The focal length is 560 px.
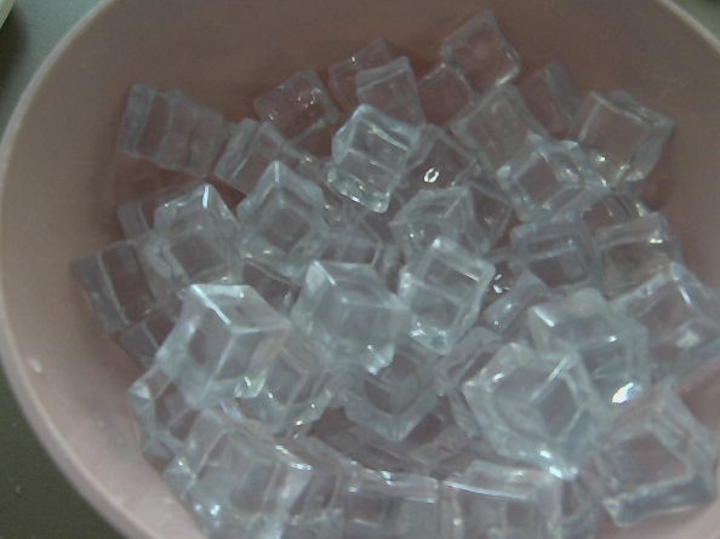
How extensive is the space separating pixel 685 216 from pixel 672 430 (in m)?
0.080

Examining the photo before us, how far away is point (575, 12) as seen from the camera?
0.184 metres

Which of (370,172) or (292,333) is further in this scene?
(370,172)

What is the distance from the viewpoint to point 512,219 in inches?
7.40

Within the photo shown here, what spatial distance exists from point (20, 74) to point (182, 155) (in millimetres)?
147

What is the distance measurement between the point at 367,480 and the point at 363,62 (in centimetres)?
14.4

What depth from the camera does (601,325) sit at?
14.0cm

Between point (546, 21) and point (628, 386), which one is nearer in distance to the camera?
point (628, 386)

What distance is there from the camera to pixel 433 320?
157mm

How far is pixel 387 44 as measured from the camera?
0.678 ft

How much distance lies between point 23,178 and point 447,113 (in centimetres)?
13.5

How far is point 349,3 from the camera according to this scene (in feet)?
0.649

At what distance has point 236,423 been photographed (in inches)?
5.39

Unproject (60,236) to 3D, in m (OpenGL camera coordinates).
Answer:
(-0.079, 0.009, -0.146)

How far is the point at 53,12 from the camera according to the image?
11.25 inches

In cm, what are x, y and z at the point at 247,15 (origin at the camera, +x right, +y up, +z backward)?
(-3.7, 8.5, -18.8)

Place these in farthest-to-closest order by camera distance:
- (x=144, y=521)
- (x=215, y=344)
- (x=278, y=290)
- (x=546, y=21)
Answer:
(x=546, y=21) > (x=278, y=290) > (x=215, y=344) > (x=144, y=521)

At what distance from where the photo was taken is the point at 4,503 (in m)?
0.188

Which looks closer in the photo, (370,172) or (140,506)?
(140,506)

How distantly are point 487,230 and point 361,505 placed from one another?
9.6 cm

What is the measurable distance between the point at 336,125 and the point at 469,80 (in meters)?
0.050

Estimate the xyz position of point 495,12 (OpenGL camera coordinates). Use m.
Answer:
(0.046, 0.088, -0.195)

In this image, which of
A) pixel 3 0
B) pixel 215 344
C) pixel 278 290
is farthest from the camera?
pixel 3 0
